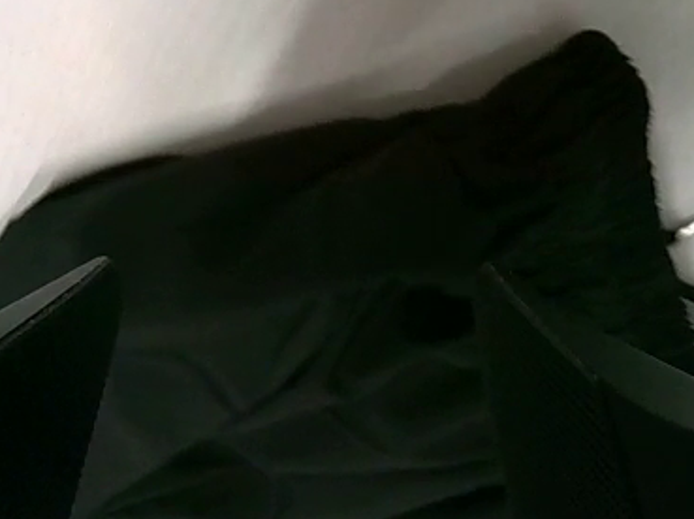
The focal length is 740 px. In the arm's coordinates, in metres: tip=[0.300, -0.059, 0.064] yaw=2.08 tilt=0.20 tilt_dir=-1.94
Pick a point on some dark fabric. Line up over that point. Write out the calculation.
Dark fabric: at (294, 472)
Going straight down, the gripper lands at: (329, 116)
Gap right in the image ≈ -0.010 m
Gap up in the image ≈ -0.150 m
Image right, in the arm's axes = (cos(yaw), sin(yaw)) = (cos(2.08), sin(2.08)) = (-0.487, 0.873)
Image up, in the arm's axes = (-sin(yaw), cos(yaw)) = (-0.873, -0.487)
Move = gap right × image right + gap up × image up = -0.010 × (-0.487, 0.873) + (-0.150) × (-0.873, -0.487) = (0.136, 0.064) m
Target = tip + move = (0.300, -0.059) + (0.136, 0.064) = (0.436, 0.005) m
Length of the move = √(0.136² + 0.064²) = 0.150 m
Lined up before moving (within 0.02 m)? 0.150 ≥ 0.02, so no
